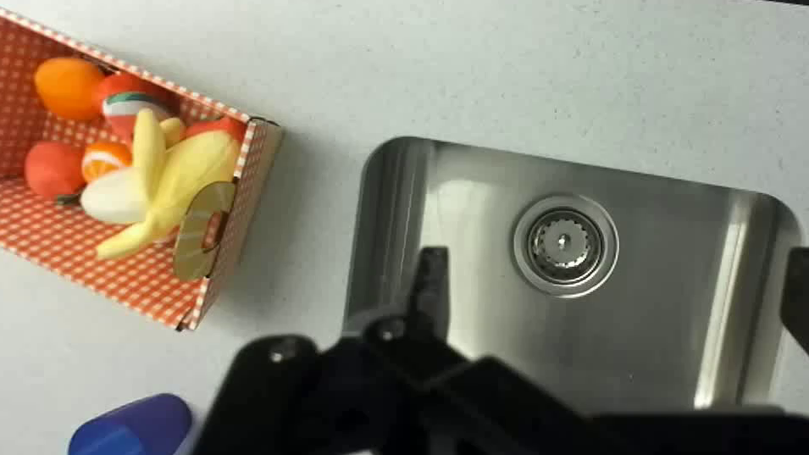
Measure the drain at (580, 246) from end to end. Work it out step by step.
True size ≈ 11.5 cm
Opposite edges: (514, 246), (617, 246)
Size in the image = 617 − 514 = 103 px
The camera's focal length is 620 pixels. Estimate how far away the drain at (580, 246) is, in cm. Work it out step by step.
Distance = focal length × true size / size in the image = 620 × 11.5 / 103 = 69.2 cm
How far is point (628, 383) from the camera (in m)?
0.705
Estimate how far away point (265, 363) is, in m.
0.104
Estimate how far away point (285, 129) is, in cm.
56.5
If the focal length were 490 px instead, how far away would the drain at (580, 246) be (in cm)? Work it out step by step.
Distance = focal length × true size / size in the image = 490 × 11.5 / 103 = 54.7 cm
